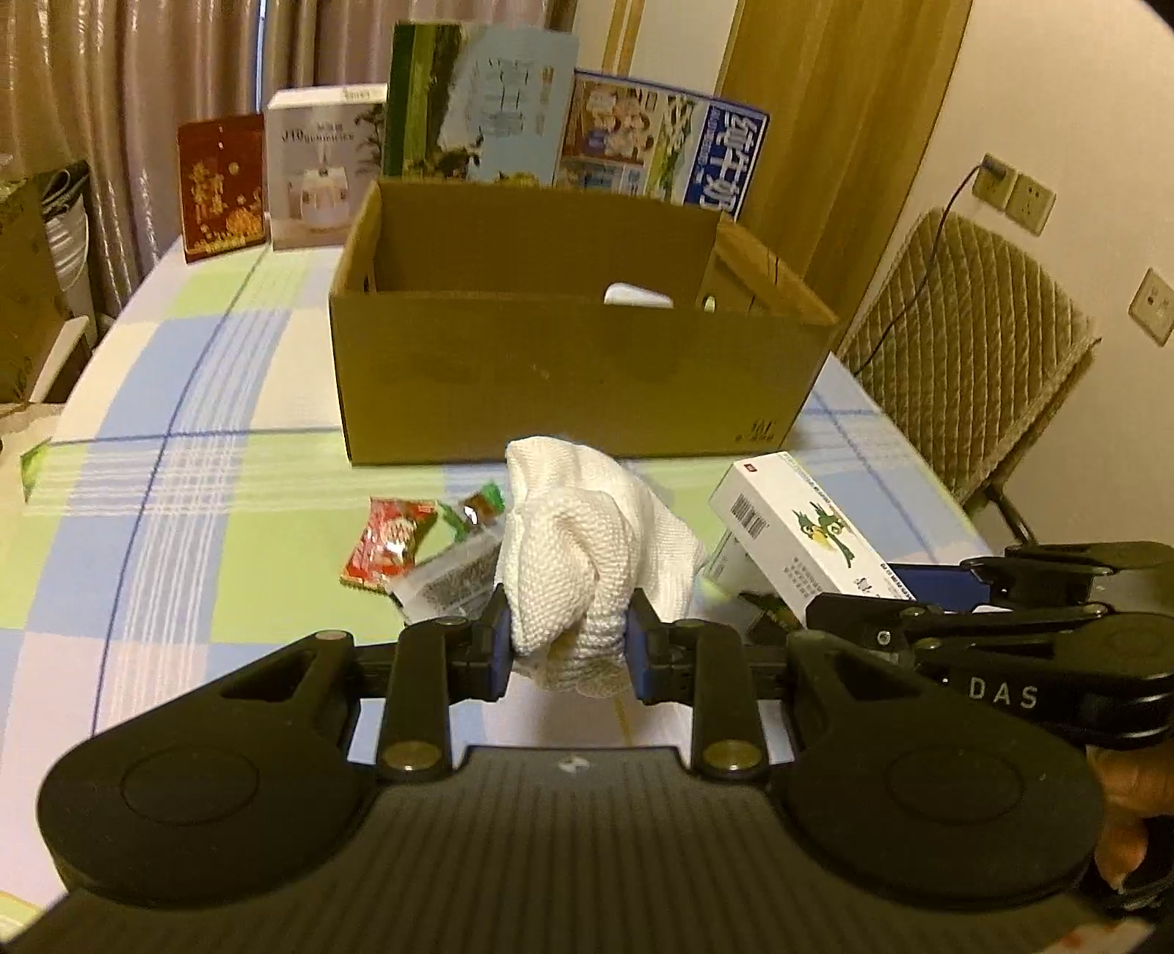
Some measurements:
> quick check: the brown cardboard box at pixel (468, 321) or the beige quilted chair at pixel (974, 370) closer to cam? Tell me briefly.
The brown cardboard box is the nearer one.
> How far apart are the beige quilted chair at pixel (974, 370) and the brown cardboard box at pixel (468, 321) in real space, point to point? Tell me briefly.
About 34.7 inches apart.
